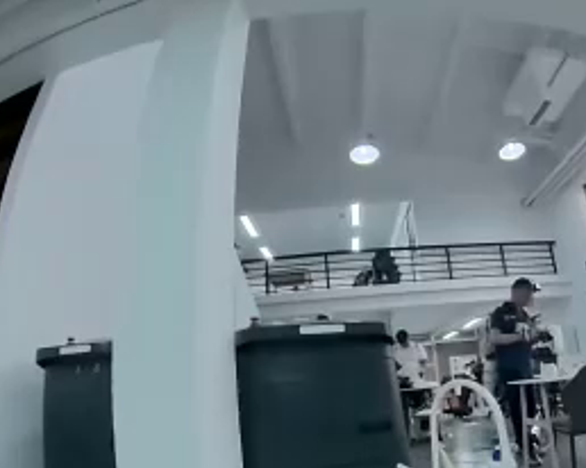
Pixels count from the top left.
Question: Is the camera more than 4 feet away from the point at [194, 380]? (Y/N)
Answer: N

Question: depth of the point at [373, 196]
Round it. Tell me briefly.
Answer: It's roughly 22 feet from the lens.

Question: The point at [419, 439] or the point at [412, 298]: which one is farther away from the camera? Tell me briefly.
Answer: Looks like the point at [412, 298].

Question: Please tell me the depth of the point at [428, 160] as seen from the camera. Round it. Tell me briefly.
Answer: It's 22 feet away.

